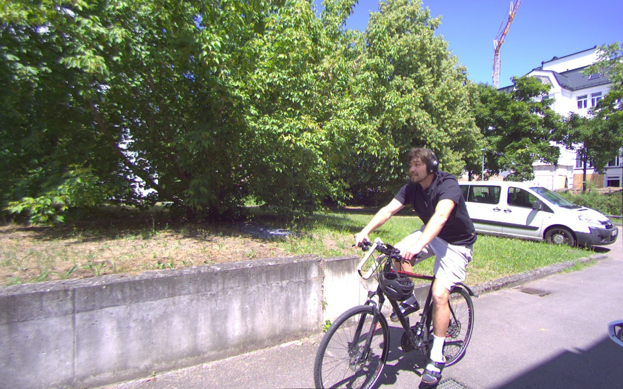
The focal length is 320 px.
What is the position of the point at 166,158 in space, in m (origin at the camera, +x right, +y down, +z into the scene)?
(-2.84, -0.72, 6.16)

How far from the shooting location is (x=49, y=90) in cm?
413

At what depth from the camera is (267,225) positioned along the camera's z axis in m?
6.01

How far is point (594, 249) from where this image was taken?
787 cm

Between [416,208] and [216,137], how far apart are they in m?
3.28

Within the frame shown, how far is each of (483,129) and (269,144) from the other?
25.6 metres

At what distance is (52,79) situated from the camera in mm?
4228

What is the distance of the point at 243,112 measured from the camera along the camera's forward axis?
4.88m

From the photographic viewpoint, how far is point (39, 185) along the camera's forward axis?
4771 mm

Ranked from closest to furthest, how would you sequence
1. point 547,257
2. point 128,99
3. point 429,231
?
point 429,231, point 128,99, point 547,257

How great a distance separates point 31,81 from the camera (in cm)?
394

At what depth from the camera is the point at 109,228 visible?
490 centimetres

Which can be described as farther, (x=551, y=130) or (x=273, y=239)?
(x=551, y=130)

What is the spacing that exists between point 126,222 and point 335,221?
14.5 ft

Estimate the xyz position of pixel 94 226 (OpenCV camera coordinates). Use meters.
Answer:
(-3.45, 0.44, 5.03)

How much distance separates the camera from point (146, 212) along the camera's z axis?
23.9 feet

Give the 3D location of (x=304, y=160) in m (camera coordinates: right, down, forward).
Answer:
(-0.19, -0.70, 6.45)

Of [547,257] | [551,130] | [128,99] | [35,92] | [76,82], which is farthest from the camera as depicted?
[551,130]

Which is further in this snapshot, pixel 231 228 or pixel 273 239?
pixel 231 228

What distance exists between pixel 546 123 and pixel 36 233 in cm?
2873

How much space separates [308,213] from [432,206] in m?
7.49

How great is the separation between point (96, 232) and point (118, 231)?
1.05ft
